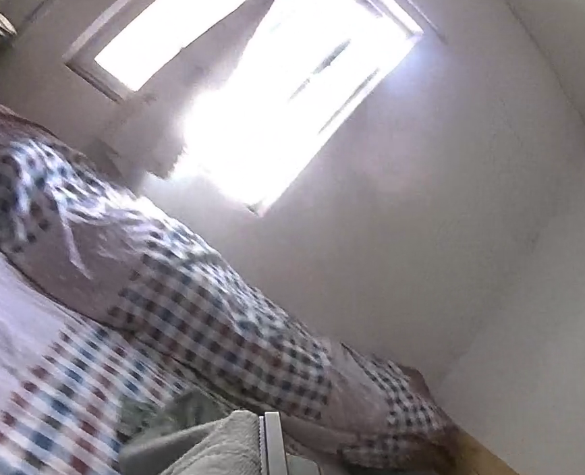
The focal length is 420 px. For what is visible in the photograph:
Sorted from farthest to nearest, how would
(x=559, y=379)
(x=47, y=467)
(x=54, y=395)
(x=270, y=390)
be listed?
(x=559, y=379) > (x=270, y=390) > (x=54, y=395) > (x=47, y=467)

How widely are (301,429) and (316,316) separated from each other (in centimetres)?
60.8

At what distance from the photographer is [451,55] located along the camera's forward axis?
1.778 meters

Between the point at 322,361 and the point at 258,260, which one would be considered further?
the point at 258,260

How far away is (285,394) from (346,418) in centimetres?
22.8

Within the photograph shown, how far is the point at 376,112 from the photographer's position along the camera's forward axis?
1.677 metres

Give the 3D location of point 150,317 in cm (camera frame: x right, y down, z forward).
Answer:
(-32.4, 17.7, 89.4)

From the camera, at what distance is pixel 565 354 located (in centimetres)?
138.3

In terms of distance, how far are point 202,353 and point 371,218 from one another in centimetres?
98.1

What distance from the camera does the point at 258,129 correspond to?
1.634 m

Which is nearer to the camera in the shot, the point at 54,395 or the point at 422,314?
the point at 54,395

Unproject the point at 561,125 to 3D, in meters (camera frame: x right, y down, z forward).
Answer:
(1.590, -0.745, 2.043)

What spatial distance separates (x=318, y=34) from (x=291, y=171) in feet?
2.209

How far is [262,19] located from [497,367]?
1.711 meters

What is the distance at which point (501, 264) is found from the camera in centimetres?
193.0

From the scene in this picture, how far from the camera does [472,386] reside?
1.652 m

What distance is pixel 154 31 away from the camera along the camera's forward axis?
1.454 meters

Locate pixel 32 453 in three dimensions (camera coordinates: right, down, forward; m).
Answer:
(-0.266, 0.210, 0.320)

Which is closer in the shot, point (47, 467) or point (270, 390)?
point (47, 467)

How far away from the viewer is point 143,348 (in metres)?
0.848

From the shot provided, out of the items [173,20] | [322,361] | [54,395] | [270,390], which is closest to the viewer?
[54,395]

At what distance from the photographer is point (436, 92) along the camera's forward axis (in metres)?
1.760

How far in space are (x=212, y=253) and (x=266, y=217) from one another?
0.430 metres
